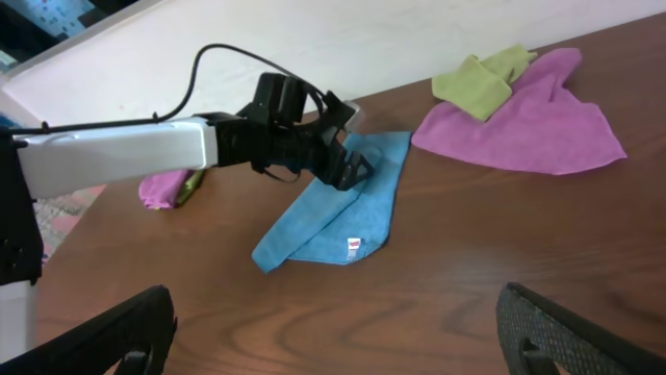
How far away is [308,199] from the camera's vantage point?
64.0 centimetres

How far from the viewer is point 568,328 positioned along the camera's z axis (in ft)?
0.221

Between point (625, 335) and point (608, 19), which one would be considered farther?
point (608, 19)

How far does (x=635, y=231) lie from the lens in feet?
1.267

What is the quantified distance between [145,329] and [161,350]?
0.012 meters

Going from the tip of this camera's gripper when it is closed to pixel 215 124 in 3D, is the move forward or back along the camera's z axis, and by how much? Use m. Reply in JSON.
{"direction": "forward", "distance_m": 0.296}

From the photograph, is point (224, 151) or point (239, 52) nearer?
point (224, 151)

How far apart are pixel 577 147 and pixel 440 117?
22.3 centimetres

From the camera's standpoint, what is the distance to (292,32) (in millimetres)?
756

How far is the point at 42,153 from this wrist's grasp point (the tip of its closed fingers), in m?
0.321

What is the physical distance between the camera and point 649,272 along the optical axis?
355 mm

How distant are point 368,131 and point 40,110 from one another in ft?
3.622

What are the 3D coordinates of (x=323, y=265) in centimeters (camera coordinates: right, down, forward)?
(-1.1, 12.5, 53.4)

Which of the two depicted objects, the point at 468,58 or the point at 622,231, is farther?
the point at 468,58

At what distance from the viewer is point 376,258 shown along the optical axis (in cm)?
50.2

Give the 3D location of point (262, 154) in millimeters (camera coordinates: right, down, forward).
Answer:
(-87, -41, 441)

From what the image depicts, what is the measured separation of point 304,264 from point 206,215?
0.315 m

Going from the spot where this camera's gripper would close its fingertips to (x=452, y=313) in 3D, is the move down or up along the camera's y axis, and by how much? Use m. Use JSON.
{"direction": "down", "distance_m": 0.119}

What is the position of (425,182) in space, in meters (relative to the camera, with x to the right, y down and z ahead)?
(0.159, -0.005, 0.563)

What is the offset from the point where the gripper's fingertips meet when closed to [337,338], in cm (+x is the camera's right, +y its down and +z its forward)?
(1.1, 16.6, 34.9)

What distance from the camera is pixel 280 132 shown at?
46.8 cm

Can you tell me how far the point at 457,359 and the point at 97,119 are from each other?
120.3 cm

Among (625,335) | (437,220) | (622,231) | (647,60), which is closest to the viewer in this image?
(625,335)

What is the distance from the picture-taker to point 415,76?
0.780 m

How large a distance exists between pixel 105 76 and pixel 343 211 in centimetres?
82.2

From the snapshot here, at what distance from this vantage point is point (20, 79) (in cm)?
101.1

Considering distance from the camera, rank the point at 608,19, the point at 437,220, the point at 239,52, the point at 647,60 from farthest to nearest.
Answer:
the point at 239,52 > the point at 608,19 > the point at 647,60 > the point at 437,220
